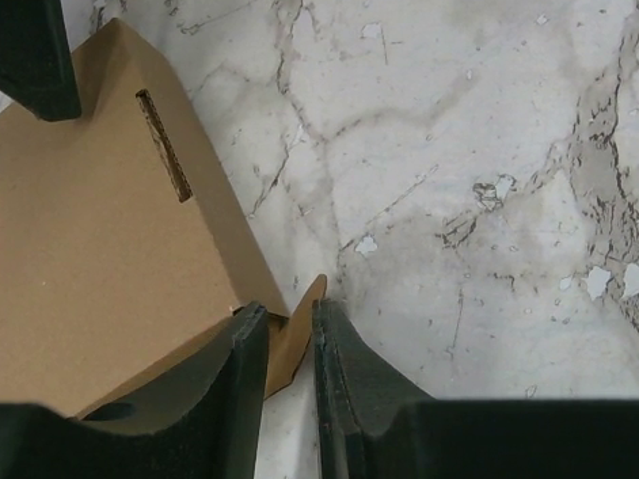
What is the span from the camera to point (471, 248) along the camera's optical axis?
161mm

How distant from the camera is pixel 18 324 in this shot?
0.575 ft

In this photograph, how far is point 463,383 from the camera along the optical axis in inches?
5.95

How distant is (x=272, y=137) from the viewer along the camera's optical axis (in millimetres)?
200

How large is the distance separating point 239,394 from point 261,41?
16.2cm

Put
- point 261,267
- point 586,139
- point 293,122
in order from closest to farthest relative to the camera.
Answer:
point 586,139
point 261,267
point 293,122

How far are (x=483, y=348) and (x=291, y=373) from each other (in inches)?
2.34

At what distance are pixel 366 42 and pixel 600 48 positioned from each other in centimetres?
7.8

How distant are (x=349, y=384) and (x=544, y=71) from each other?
131 millimetres

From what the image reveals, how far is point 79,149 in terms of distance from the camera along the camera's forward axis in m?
0.189

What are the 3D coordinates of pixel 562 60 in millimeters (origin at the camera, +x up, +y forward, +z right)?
(56, 167, 76)

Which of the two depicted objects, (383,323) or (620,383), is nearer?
(620,383)

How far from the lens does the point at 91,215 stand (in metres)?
0.178

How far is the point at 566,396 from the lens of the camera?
14.1 centimetres

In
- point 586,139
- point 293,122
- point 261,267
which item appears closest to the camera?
point 586,139

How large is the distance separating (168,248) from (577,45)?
142 millimetres

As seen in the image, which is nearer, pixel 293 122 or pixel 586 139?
pixel 586 139

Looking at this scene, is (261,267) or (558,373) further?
(261,267)

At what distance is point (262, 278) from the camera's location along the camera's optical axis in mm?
173

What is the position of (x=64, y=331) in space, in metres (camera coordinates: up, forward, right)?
(-0.029, 0.167, -0.081)

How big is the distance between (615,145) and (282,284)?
0.110m

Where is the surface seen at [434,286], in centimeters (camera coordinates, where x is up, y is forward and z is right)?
(-1.4, 16.2, 3.5)

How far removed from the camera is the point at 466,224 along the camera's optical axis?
164 millimetres
